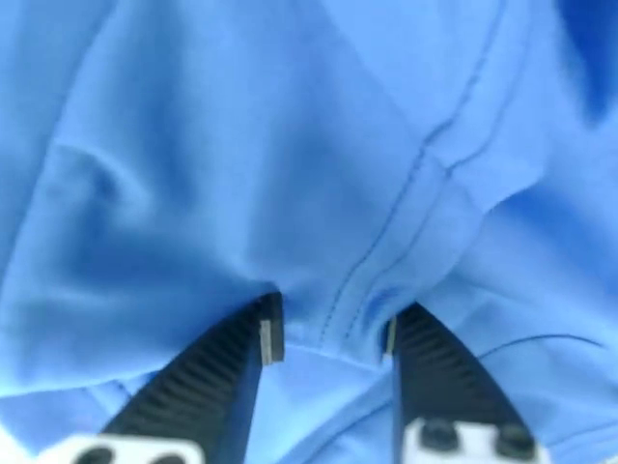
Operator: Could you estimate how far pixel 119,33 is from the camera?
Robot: 8 centimeters.
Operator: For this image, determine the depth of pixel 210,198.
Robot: 10 centimeters.
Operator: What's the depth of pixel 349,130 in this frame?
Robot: 10 centimeters.
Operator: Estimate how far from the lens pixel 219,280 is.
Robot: 11 centimeters.
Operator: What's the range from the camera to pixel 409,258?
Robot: 11 centimeters.
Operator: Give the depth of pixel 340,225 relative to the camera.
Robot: 11 centimeters.
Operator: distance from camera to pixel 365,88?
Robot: 9 centimeters.
